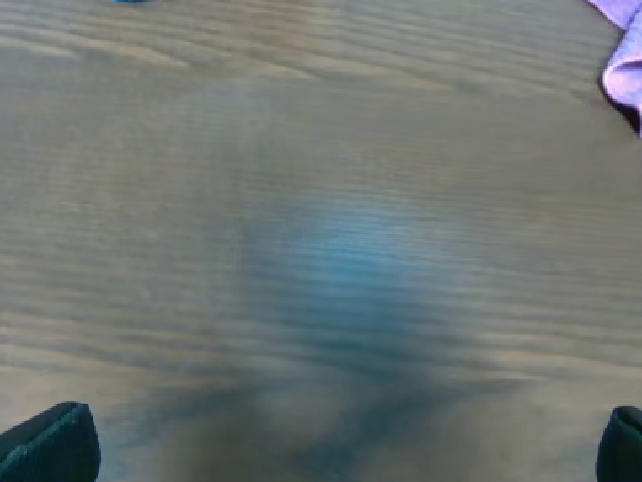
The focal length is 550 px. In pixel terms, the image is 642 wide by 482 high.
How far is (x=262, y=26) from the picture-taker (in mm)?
344

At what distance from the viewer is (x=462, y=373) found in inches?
9.41

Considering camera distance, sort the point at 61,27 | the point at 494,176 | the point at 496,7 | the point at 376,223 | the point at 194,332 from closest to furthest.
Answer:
the point at 194,332
the point at 376,223
the point at 494,176
the point at 61,27
the point at 496,7

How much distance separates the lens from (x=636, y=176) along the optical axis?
315 mm

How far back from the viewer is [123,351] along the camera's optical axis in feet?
0.75

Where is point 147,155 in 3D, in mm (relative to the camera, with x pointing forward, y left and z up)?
(281, 88, 43)

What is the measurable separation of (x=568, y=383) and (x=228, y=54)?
256 millimetres

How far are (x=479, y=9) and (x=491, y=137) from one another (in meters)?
0.12

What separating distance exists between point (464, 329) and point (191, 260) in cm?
12.9

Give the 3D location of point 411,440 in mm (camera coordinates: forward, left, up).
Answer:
(221, -37, -81)

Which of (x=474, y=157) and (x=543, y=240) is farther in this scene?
(x=474, y=157)

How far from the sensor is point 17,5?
327 millimetres

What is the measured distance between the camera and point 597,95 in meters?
0.35

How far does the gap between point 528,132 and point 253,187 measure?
169 mm

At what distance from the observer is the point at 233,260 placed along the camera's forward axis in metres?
0.26

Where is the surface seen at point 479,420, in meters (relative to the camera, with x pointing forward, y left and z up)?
(0.229, -0.067, -0.076)

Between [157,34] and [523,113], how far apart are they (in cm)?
22.6

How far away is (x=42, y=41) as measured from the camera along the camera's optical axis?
0.32m

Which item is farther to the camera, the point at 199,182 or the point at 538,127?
the point at 538,127

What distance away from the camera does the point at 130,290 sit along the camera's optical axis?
0.24 metres

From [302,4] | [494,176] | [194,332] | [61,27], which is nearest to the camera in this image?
[194,332]

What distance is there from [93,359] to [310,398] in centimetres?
9.0

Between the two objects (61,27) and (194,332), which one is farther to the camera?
(61,27)
